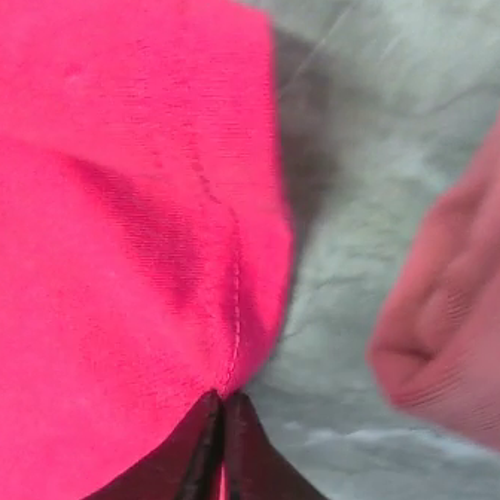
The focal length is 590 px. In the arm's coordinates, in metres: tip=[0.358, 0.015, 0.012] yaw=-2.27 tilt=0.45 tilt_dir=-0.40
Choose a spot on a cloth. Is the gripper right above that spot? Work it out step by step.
Cloth: pixel (23, 228)
Going straight down, the gripper lands at: (224, 405)
Gap right in the picture ≈ -0.047 m
Gap up in the picture ≈ 0.044 m
Picture right, in the arm's axes = (cos(yaw), sin(yaw)) = (cos(-2.27), sin(-2.27)) = (-0.644, -0.765)
Picture up, in the arm's axes = (-sin(yaw), cos(yaw)) = (0.765, -0.644)
Move = gap right × picture right + gap up × picture up = -0.047 × (-0.644, -0.765) + 0.044 × (0.765, -0.644) = (0.064, 0.008) m
Goal = tip + move = (0.358, 0.015) + (0.064, 0.008) = (0.422, 0.023) m
Length of the move = √(0.064² + 0.008²) = 0.064 m
Lined up (within 0.02 m)? 0.064 ≥ 0.02, so no
